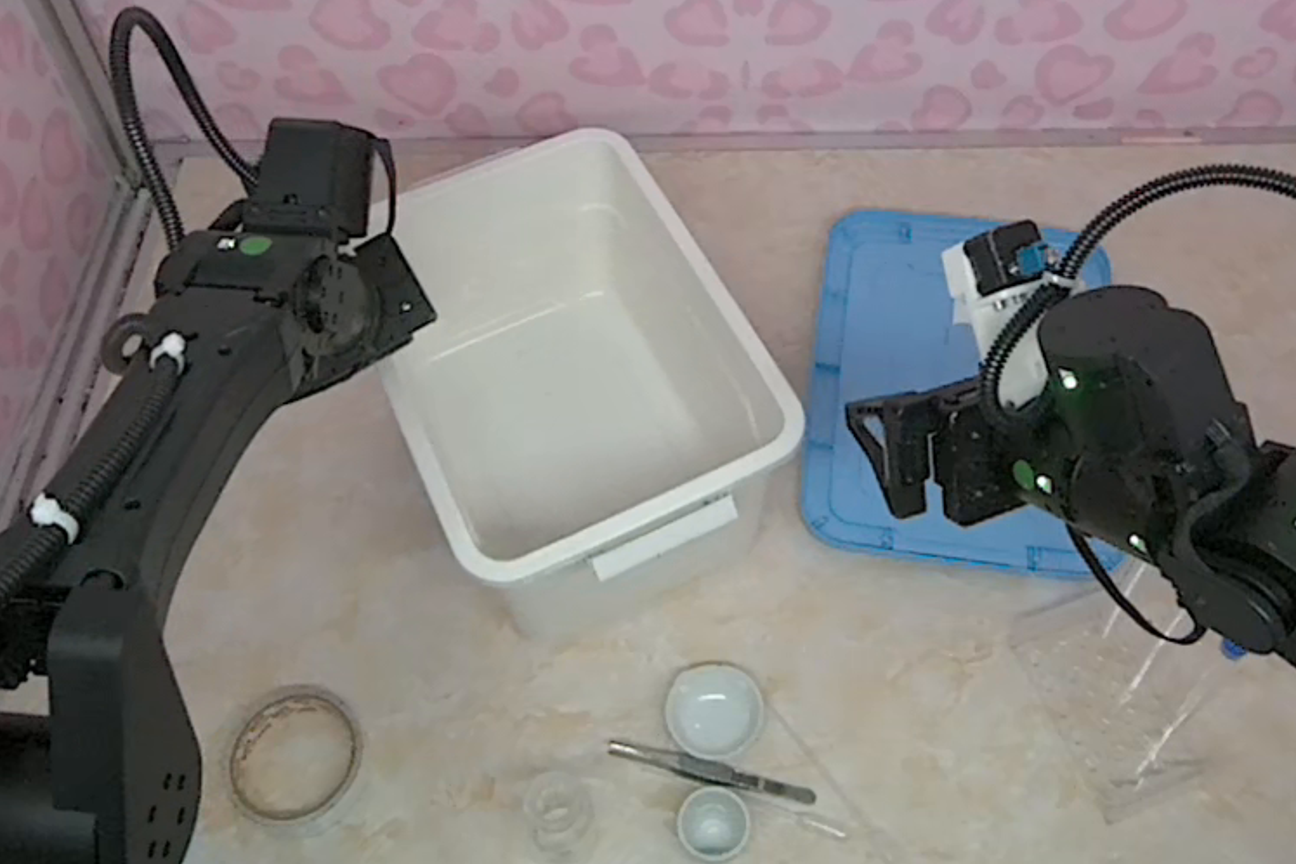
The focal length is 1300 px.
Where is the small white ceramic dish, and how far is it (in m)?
(713, 823), 0.832 m
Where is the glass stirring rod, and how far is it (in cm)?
(797, 734), 88.0 cm
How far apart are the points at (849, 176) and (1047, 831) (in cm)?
59.0
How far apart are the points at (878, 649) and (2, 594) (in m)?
0.627
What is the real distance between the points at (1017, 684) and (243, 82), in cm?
85.1
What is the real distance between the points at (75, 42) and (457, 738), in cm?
69.0
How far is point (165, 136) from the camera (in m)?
1.263
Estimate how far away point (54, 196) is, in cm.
115.1
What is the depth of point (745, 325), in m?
0.883
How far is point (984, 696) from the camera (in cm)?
89.8
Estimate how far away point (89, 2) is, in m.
1.141
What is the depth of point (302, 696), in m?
0.883
